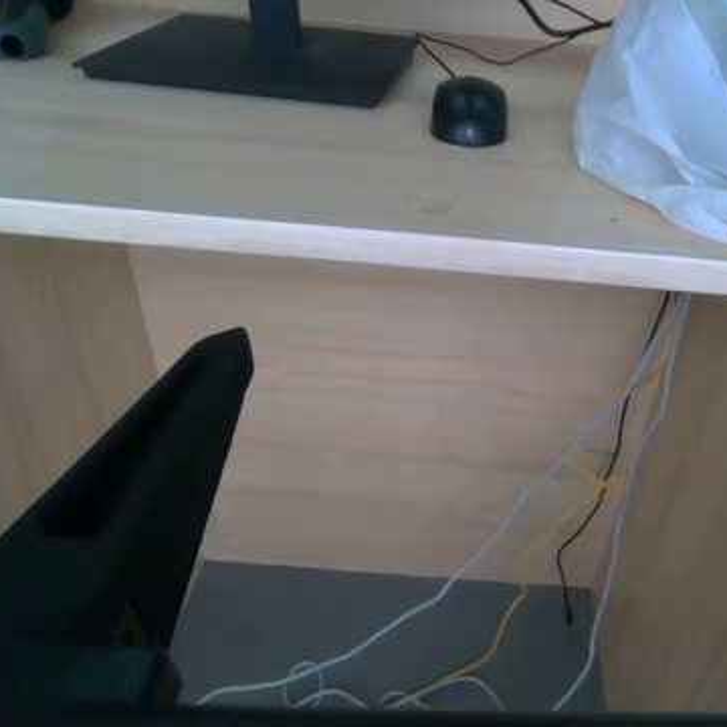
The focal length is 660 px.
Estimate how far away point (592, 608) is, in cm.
112.4
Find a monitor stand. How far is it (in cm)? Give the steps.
Location: (277, 59)
Opposite edges: (139, 33), (408, 62)
Span in pixels = √((408 - 139)² + (62 - 33)²) = 271 px
Real span ≈ 21.9 cm
Depth = focal length · real span / span in pixels = 660 · 21.9 / 271 = 53.3 cm
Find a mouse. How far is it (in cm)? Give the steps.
Location: (471, 104)
Opposite edges: (433, 112), (507, 112)
Span in pixels = 507 - 433 = 74 px
Real span ≈ 4.7 cm
Depth = focal length · real span / span in pixels = 660 · 4.7 / 74 = 41.9 cm
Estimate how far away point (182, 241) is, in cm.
31.4
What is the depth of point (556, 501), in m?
1.030
